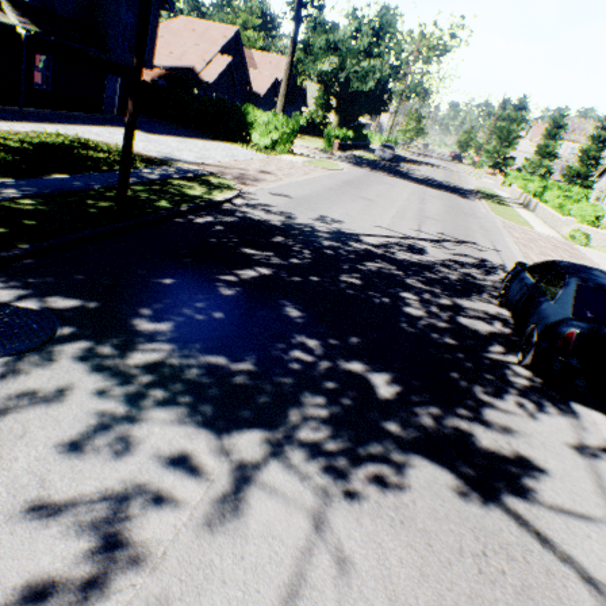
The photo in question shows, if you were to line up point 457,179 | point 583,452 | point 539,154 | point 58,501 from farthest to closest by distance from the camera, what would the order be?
point 539,154 > point 457,179 > point 583,452 > point 58,501

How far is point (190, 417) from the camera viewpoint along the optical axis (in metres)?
4.38

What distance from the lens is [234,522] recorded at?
355 cm

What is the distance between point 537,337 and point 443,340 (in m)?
1.37

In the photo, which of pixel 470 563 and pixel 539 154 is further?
pixel 539 154

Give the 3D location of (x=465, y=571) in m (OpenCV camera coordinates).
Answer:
(1.27, 2.10, 3.84)

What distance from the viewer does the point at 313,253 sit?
1013cm

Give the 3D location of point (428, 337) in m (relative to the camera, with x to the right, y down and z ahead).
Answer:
(2.08, 0.53, 7.66)

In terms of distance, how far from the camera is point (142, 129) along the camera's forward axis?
72.2ft

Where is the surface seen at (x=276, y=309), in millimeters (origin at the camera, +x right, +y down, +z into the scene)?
(-447, 68, 7033)

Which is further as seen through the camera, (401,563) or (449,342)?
(449,342)

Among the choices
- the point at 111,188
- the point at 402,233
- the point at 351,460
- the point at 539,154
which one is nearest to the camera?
the point at 351,460

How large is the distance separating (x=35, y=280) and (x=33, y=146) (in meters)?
9.18

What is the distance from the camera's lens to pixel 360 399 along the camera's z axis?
5489 millimetres

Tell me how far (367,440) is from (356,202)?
14.1 metres

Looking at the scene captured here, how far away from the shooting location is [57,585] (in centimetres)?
279

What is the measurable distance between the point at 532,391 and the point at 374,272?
408cm

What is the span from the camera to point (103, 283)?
245 inches

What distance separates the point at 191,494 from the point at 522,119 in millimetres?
75534

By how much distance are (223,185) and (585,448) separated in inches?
449

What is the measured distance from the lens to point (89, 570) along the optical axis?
292 cm

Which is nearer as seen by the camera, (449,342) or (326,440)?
(326,440)

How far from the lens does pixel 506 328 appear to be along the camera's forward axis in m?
9.12
